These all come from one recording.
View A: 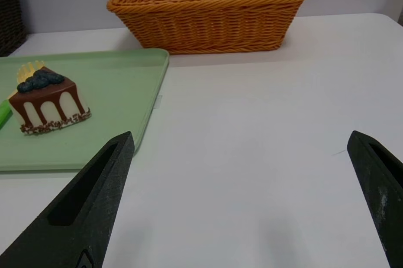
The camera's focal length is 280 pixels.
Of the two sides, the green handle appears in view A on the left.
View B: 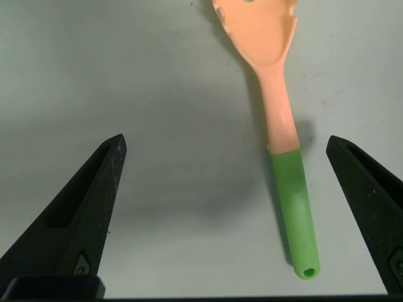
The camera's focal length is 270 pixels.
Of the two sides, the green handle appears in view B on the right.
